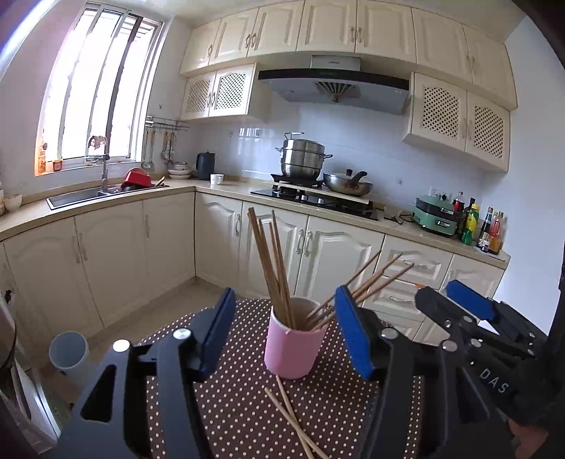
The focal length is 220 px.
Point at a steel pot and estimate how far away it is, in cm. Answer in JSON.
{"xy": [303, 158], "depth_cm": 117.9}
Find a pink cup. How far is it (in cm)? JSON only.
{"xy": [291, 347], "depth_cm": 24.9}
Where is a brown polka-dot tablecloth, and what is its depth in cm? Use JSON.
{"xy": [244, 416], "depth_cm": 19.9}
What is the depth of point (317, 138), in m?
1.421
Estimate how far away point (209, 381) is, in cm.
24.2
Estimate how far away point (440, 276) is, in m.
0.859
